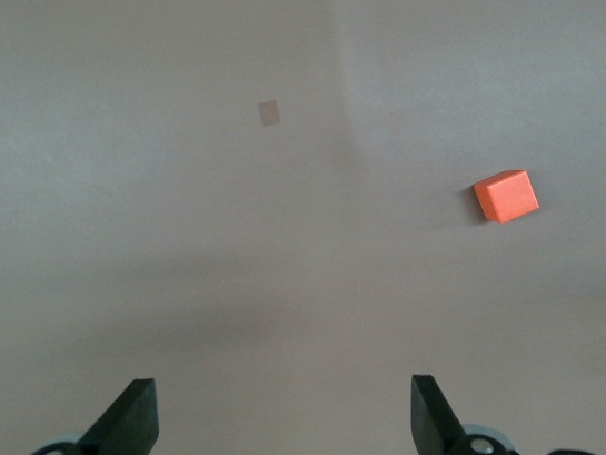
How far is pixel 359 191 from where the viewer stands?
0.549m

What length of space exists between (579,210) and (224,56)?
0.492m

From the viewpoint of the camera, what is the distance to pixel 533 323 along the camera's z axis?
0.559m

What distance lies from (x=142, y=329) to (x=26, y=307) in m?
0.162

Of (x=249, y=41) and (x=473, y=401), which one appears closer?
(x=249, y=41)

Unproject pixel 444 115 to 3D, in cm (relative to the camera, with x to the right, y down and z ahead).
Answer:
(17.7, -14.1, 53.2)

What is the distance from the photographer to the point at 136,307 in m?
0.583

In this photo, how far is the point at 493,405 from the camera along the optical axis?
1.888 feet

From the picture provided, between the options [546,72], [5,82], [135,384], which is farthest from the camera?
[5,82]

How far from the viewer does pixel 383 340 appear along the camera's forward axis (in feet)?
1.875

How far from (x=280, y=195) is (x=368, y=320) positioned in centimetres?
20.1

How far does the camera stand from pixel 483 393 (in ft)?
1.883

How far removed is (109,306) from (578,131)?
2.130ft

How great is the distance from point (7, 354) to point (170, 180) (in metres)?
0.335

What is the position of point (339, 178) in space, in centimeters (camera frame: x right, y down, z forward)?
(4.7, -6.2, 54.8)

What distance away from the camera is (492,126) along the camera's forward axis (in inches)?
20.90

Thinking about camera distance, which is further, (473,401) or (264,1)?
(473,401)

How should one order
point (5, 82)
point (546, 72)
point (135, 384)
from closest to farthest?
point (135, 384), point (546, 72), point (5, 82)

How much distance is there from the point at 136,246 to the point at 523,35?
0.558 metres

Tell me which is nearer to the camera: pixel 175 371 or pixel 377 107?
pixel 377 107

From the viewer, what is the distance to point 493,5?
0.513m

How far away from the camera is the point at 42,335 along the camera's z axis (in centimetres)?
59.4

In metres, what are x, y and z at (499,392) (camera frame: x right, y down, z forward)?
(0.265, 0.222, 0.573)
